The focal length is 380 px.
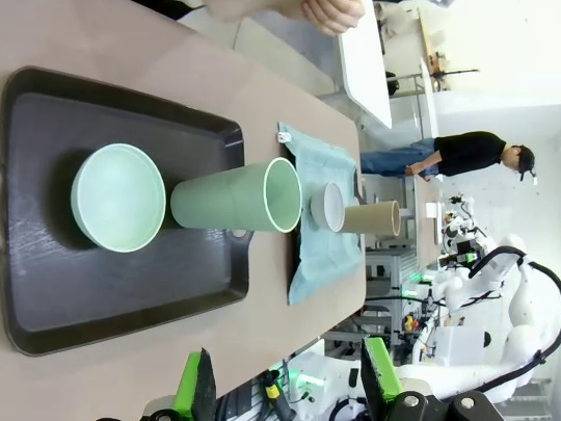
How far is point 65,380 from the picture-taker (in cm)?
33.8

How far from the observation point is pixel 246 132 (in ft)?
2.20

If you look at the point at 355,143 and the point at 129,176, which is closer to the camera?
the point at 129,176

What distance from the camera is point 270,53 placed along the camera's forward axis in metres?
2.51

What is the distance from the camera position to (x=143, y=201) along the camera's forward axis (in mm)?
418

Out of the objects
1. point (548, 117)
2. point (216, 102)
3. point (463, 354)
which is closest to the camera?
point (216, 102)

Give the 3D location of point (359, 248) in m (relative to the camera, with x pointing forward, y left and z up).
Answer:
(1.121, -0.241, -0.115)

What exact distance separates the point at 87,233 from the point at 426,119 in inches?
143.46

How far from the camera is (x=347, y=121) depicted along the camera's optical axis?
1140mm

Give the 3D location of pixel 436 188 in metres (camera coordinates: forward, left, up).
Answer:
(2.904, -1.277, 0.185)

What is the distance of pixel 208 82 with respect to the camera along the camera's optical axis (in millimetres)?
582

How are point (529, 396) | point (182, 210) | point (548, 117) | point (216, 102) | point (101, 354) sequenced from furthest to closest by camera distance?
1. point (529, 396)
2. point (548, 117)
3. point (216, 102)
4. point (182, 210)
5. point (101, 354)

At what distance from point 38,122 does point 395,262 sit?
7.836 ft

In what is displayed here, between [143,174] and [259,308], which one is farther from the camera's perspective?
[259,308]

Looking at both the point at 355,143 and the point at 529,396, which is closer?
the point at 355,143

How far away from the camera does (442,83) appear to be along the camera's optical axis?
378.4 centimetres

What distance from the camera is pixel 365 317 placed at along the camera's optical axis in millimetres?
2996

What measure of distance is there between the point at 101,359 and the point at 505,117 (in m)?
4.24

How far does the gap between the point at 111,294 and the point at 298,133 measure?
22.21 inches

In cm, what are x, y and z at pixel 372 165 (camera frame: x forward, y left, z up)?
(227.1, -56.7, 27.7)

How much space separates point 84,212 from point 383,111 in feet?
4.71

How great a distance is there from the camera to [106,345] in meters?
0.39

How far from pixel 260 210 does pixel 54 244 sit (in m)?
0.23
